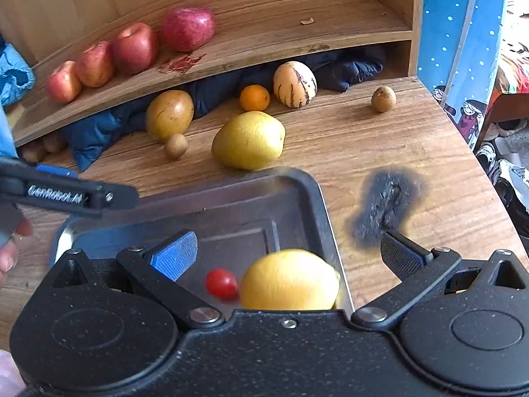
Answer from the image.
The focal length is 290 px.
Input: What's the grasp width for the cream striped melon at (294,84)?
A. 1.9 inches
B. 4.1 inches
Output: A. 1.9 inches
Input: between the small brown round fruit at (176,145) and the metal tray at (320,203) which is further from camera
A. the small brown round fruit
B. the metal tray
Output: A. the small brown round fruit
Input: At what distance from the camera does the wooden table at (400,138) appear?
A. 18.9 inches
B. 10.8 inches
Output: B. 10.8 inches
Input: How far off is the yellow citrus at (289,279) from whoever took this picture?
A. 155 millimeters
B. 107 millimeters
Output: A. 155 millimeters
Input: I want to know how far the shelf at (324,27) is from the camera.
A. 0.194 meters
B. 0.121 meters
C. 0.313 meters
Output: C. 0.313 meters
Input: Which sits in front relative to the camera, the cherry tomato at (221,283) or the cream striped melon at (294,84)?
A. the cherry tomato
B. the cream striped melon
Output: A. the cherry tomato
